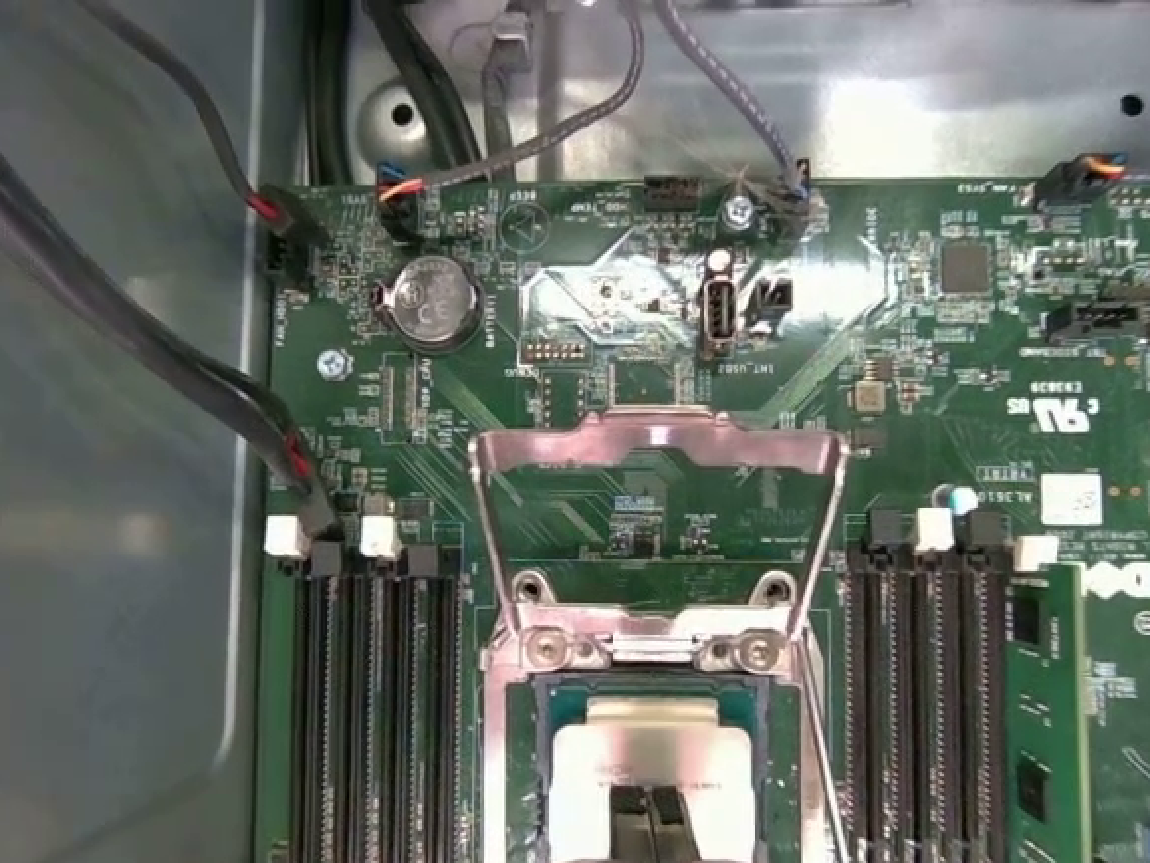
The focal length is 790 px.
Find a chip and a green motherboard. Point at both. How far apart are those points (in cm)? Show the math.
Chip: pixel (962, 258), depth: about 18.0 cm
Green motherboard: pixel (1016, 366), depth: about 17.8 cm
Gap across the image: about 2.8 cm
Depth gap = 18.0 - 17.8 = 0.2 cm
Total distance = sqrt(gap across the image^2 + depth gap^2) = sqrt(2.8^2 + 0.2^2) = 2.8 cm
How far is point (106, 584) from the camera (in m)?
0.13
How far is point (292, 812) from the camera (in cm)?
17.5
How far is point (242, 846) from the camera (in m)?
0.17
